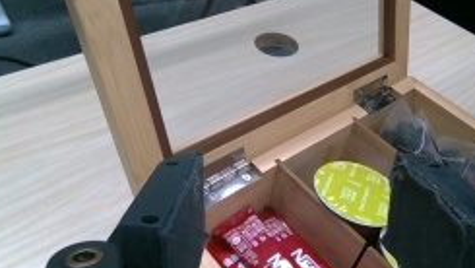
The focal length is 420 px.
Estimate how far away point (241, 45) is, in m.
0.234
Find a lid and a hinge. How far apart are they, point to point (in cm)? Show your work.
Lid: pixel (247, 65), depth ≈ 23.9 cm
Hinge: pixel (231, 171), depth ≈ 23.8 cm
Difference in the image plane ≈ 6.1 cm
Depth difference = 23.9 - 23.8 = 0.1 cm
Straight-line distance = sqrt(difference in the image plane^2 + depth difference^2) = sqrt(6.1^2 + 0.1^2) = 6.1 cm
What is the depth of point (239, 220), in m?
0.244
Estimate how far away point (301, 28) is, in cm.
25.9
